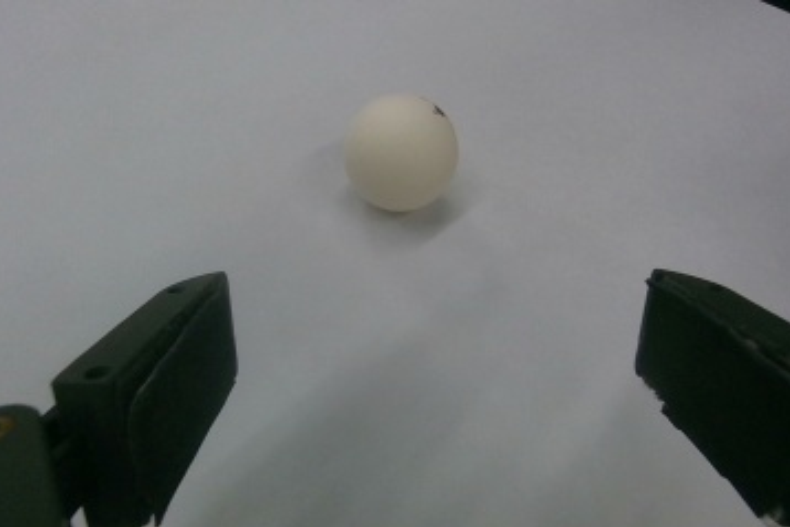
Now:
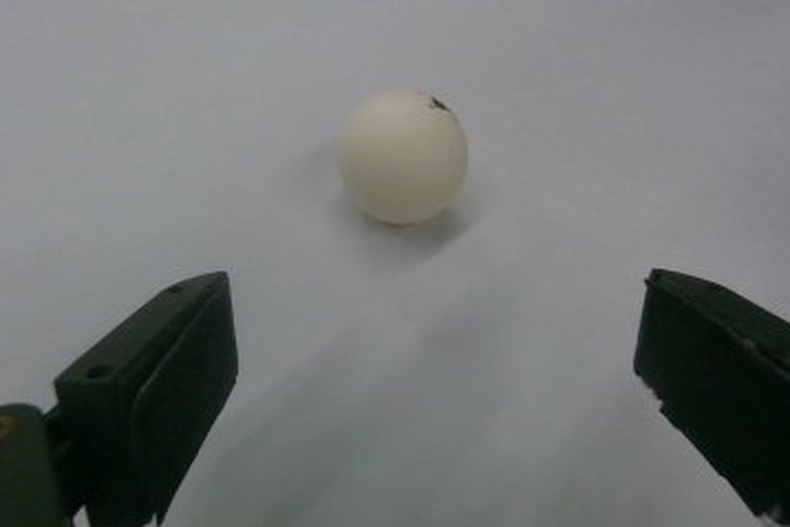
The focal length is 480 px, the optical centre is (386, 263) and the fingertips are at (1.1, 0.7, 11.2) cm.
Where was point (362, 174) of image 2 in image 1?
[365, 169]
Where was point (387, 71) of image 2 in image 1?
[386, 78]
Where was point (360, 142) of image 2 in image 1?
[363, 140]
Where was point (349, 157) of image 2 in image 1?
[355, 156]
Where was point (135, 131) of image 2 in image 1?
[147, 137]
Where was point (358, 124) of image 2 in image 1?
[362, 127]
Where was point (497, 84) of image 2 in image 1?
[488, 85]
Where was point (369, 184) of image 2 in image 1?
[371, 178]
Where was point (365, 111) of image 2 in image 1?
[368, 114]
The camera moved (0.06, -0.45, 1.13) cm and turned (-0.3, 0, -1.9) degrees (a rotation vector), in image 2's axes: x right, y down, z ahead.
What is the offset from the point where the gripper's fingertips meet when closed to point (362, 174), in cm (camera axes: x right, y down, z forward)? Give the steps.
Same point in image 1: (365, 169)
Lens distortion: small
Without the rotation = (365, 169) rotated by (0.3, 0, 1.9) degrees = (368, 166)
Parallax in y = 166 - 174 = -8 px, too small to triangulate
Depth by eye ≈ 13.9 cm
Right of the camera = (x - centre x) · depth / focal length = (362 - 386) · 13.9 / 480 = -0.7 cm
Down from the camera = (y - centre y) · depth / focal length = (174 - 263) · 13.9 / 480 = -2.6 cm
From the fingertips = (right, down, depth) - fingertips = (-0.7, -2.6, 13.9) - (1.1, 0.7, 11.2) = (-1.8, -3.3, 2.7) cm
If I closed now, would that point be between the fingertips? no
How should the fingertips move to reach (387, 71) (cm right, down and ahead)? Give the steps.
Same point in image 1: (386, 78)
Lens distortion: small
Without the rotation = (386, 78) rotated by (0.3, 0, 1.9) degrees = (392, 75)
Parallax in x = 392 - 387 = 5 px, too small to triangulate
Depth by eye ≈ 20.5 cm
Right of the camera = (x - centre x) · depth / focal length = (387 - 386) · 20.5 / 480 = 0.0 cm
Down from the camera = (y - centre y) · depth / focal length = (71 - 263) · 20.5 / 480 = -8.2 cm
From the fingertips = (right, down, depth) - fingertips = (0.0, -8.2, 20.5) - (1.1, 0.7, 11.2) = (-1.1, -8.9, 9.3) cm
If I closed now, would that point be between the fingertips? no
